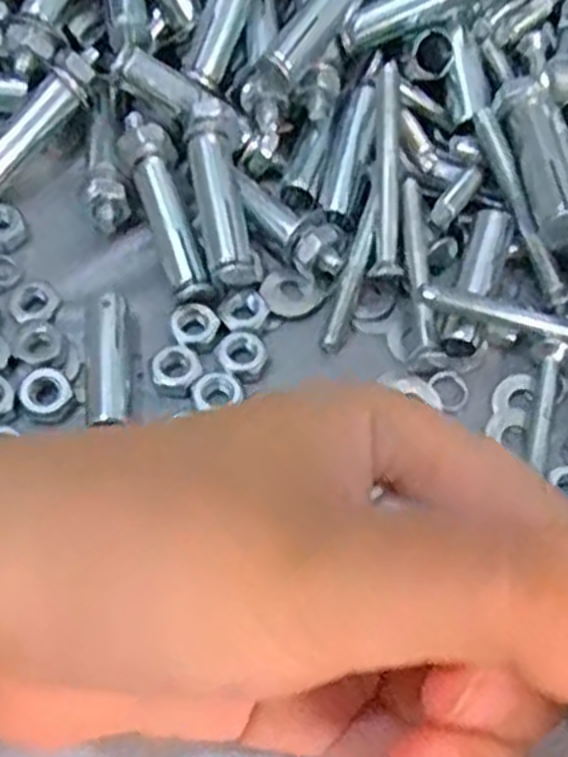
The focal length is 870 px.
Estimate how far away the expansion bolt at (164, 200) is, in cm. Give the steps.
Edge pixels: (132, 112), (203, 301)
True span ≈ 5.6 cm
Span in pixels = √((203 - 132)² + (301 - 112)²) = 202 px
Distance from the camera = focal length · true span / span in pixels = 870 · 5.6 / 202 = 24.1 cm
